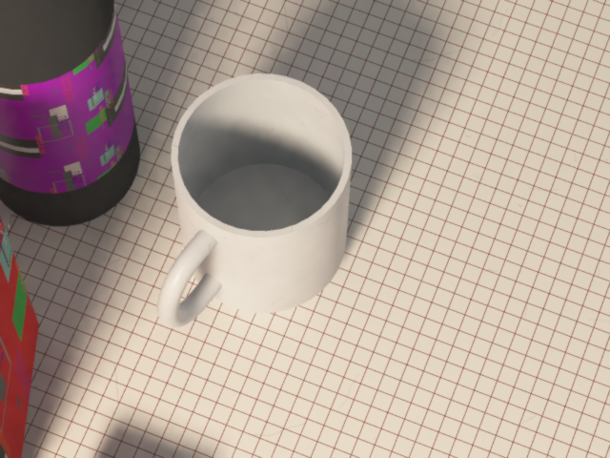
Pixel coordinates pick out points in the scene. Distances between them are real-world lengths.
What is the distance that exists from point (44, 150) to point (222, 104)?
84 millimetres

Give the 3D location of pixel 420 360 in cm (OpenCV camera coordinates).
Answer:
(5.5, 6.2, 90.3)

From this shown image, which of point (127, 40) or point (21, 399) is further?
point (127, 40)

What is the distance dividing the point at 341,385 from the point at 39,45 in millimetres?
235

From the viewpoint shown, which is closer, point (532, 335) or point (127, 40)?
point (532, 335)

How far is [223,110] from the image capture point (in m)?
0.87

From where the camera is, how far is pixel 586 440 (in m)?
0.89

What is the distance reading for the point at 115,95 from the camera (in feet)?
2.78

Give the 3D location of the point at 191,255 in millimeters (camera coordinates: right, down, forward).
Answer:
(-50, 11, 834)

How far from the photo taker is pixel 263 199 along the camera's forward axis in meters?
0.93

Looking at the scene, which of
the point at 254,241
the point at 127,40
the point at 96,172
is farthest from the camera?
the point at 127,40

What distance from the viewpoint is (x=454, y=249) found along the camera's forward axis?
925 mm

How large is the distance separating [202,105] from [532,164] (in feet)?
0.60

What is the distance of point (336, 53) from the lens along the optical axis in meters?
0.97

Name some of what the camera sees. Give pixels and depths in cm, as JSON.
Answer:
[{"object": "mug", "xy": [257, 182], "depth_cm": 93.3}]

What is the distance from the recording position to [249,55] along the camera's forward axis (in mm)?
965

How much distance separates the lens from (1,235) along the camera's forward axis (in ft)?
2.60

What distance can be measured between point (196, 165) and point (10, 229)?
10.1 cm
